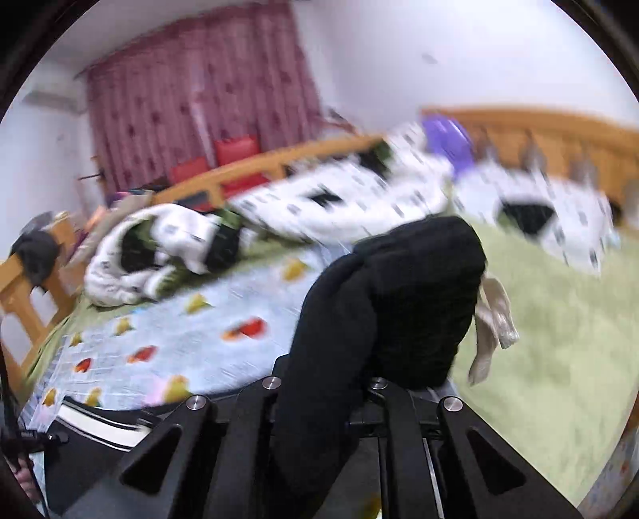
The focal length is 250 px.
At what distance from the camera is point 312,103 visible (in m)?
2.039

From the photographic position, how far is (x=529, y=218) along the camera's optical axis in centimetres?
49.1

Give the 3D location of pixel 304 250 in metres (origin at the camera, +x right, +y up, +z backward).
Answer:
(-0.051, 0.060, -0.658)

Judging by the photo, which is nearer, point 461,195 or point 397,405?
point 397,405

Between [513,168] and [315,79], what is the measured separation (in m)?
2.113

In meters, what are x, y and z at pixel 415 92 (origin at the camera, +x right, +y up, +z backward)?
(0.551, 1.093, -1.124)

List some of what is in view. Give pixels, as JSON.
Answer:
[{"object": "green blanket", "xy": [559, 339]}, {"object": "pants", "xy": [419, 288]}]

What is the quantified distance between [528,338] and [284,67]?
2.679m

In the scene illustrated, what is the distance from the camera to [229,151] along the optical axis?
1.836 metres

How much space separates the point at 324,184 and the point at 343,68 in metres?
1.768

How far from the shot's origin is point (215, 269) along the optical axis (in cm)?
59.6

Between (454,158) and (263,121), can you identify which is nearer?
(454,158)

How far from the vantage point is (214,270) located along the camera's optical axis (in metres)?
0.605

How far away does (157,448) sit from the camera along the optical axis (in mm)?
44

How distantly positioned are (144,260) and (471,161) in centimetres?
130.6

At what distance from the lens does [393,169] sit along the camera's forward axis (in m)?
0.805

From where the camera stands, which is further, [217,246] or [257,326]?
[217,246]

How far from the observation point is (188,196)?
885 mm
